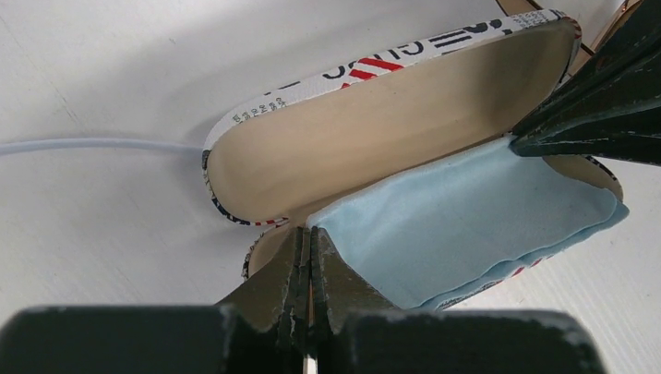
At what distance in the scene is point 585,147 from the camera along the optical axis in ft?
0.539

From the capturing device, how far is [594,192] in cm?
17.1

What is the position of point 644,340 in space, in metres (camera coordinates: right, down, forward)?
(0.180, 0.088, 0.233)

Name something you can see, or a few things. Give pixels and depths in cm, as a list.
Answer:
- case (380, 119): 17.9 cm

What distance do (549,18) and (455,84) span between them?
42mm

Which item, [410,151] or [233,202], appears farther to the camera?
[410,151]

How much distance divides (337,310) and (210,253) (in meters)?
0.112

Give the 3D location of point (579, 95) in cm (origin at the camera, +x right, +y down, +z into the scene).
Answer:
(9.0, -3.3, 14.8)

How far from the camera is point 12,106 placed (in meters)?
0.150

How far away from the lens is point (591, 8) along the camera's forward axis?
0.703 feet

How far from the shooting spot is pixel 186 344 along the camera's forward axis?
0.031 meters

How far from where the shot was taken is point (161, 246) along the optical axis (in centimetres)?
16.7

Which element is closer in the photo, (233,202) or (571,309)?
(233,202)

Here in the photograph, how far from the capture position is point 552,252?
0.162 metres

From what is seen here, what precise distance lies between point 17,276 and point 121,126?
73 mm

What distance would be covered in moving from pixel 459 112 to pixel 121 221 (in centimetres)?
15.8

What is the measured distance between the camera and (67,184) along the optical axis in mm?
157

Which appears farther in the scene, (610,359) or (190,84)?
(610,359)
